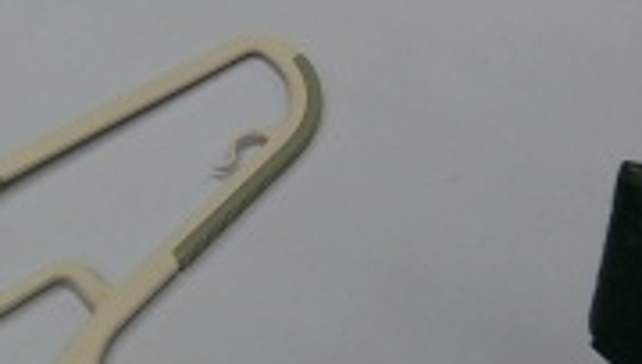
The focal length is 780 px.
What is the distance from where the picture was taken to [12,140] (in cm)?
28.6

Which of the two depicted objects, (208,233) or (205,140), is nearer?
(208,233)

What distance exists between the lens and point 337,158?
282mm

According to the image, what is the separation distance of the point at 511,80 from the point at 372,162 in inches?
2.92

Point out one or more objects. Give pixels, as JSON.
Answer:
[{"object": "hanger", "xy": [144, 212]}]

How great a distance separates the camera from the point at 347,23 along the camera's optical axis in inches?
13.75

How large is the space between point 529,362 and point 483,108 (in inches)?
4.37

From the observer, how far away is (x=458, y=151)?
0.287m

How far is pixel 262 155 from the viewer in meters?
0.276

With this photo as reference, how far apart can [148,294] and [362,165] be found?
3.58 inches

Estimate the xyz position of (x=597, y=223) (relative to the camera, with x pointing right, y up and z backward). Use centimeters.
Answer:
(8.5, -1.3, -26.2)

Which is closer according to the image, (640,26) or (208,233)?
(208,233)

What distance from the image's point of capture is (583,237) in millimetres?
258

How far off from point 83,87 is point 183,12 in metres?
0.069

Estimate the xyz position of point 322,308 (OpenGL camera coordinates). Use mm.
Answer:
(0, -37, -234)

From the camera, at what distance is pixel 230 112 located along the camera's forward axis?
0.301m

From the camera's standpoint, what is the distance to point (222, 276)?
0.241 metres
